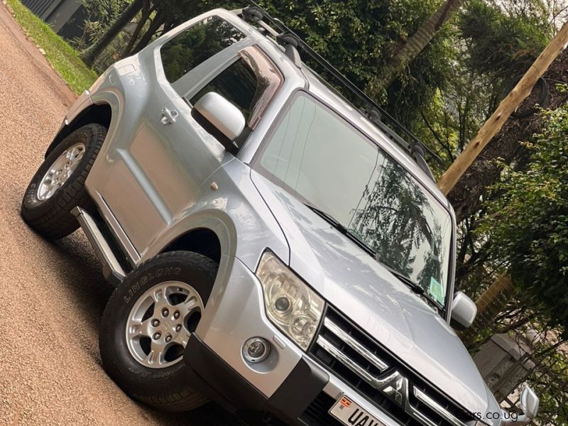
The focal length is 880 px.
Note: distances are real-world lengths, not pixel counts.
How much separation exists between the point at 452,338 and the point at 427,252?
0.82 meters

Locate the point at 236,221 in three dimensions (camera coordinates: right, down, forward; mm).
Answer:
(-250, 47, 4680)

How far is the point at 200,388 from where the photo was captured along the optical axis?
4.42m

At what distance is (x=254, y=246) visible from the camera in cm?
446

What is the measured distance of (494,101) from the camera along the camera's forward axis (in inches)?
869

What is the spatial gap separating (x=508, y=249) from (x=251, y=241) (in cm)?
608

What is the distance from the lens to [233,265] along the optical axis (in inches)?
174

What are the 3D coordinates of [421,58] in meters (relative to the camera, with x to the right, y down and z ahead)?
(3.38, -3.80, 21.78)

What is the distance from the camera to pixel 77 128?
7309 mm

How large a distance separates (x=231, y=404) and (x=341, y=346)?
65cm

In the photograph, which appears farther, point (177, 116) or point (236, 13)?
point (236, 13)

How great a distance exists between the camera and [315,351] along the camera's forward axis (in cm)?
423

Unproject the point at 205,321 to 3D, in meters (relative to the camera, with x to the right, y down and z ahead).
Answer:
(-0.39, 0.53, 4.36)

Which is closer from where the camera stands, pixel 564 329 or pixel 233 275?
pixel 233 275

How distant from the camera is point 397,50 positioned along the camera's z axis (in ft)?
66.4

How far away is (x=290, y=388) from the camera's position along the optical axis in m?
4.18

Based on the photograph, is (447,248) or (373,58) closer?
(447,248)

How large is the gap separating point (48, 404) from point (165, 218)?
5.39 ft

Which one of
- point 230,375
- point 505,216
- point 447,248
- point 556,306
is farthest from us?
point 505,216

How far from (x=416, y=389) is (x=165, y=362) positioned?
1327 mm

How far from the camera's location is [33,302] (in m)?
5.20

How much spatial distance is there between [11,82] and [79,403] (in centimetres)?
780

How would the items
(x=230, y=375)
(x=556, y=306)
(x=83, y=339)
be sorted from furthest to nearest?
(x=556, y=306) → (x=83, y=339) → (x=230, y=375)
